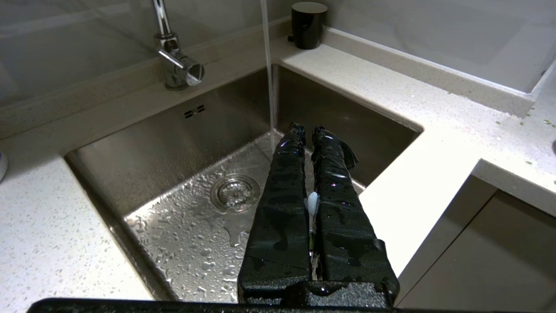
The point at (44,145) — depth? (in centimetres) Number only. 47.0
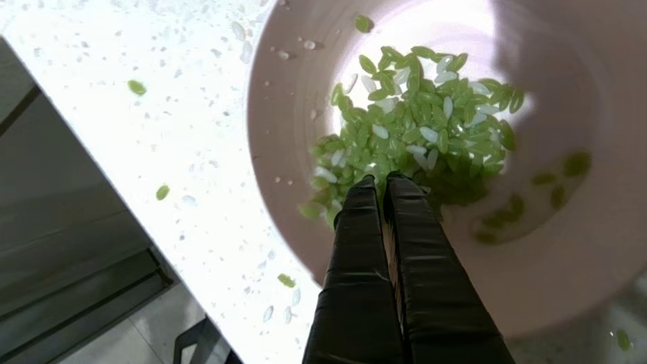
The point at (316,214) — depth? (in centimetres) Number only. 16.6
